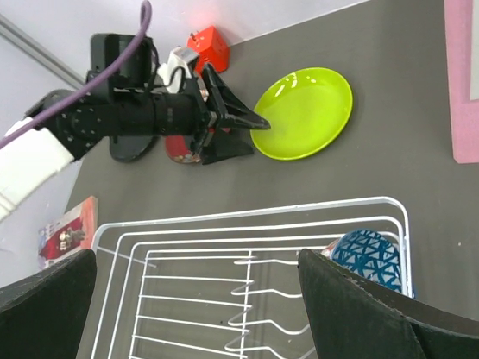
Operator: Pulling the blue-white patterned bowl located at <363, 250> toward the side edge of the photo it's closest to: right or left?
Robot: right
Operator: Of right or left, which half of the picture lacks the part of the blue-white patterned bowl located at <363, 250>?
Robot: left
